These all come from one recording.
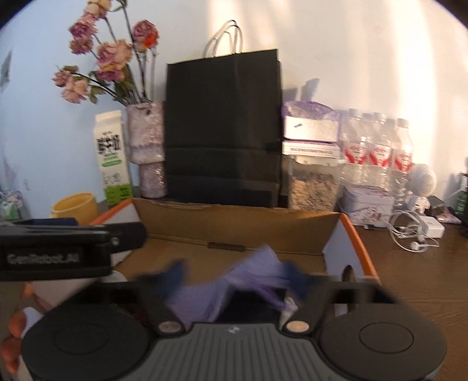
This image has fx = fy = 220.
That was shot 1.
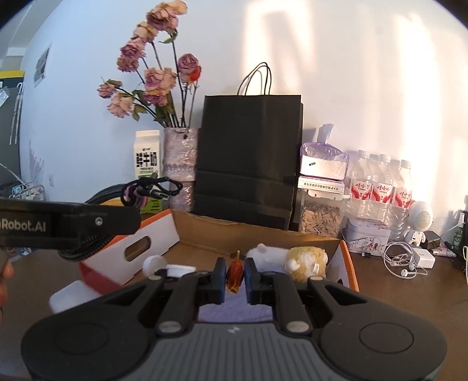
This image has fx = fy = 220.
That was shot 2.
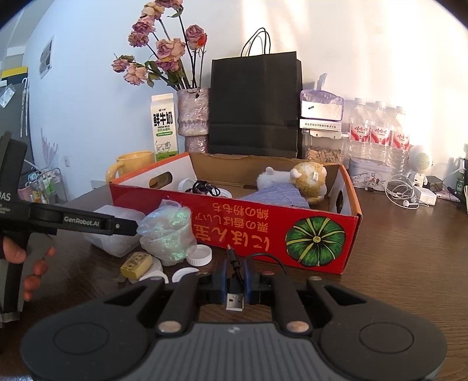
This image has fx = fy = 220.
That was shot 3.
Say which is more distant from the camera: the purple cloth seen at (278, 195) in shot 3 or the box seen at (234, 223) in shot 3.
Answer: The purple cloth
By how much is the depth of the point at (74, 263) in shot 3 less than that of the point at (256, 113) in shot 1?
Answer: 15.6 cm
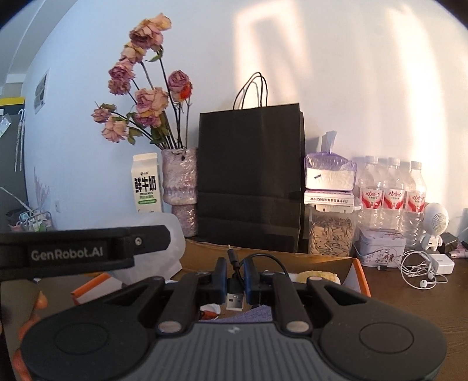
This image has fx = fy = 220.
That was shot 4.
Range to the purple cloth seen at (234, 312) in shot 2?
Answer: 21.7 cm
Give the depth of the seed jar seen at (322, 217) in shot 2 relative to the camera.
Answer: 46.1 cm
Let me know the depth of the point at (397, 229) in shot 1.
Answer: 35.0 cm
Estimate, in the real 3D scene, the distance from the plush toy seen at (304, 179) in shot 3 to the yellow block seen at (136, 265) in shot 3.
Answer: 24.1 cm
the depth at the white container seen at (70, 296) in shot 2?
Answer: 19.0 cm
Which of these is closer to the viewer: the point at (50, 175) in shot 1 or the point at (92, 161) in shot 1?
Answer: The point at (92, 161) in shot 1
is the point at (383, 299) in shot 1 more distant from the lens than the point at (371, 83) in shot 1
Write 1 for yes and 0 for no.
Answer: 0
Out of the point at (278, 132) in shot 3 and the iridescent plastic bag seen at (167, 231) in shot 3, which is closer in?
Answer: The iridescent plastic bag seen at (167, 231) in shot 3
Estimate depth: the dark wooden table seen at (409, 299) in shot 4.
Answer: 25.7 cm
